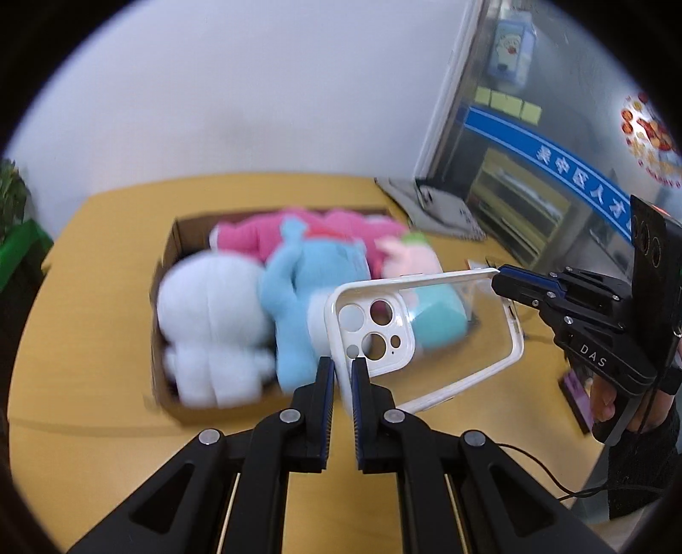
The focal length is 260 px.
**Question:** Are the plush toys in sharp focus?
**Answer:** No, they look blurry.

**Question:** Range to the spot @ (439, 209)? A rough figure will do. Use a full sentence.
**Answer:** The z-distance from the camera to the spot @ (439, 209) is 71 cm.

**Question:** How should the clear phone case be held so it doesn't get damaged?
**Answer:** Grip it gently by its white frame, without squeezing hard enough to bend it.

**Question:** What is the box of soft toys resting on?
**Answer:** It is resting on a yellowish, wood-coloured table.

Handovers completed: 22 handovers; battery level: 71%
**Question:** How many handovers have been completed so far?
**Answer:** 22 handovers

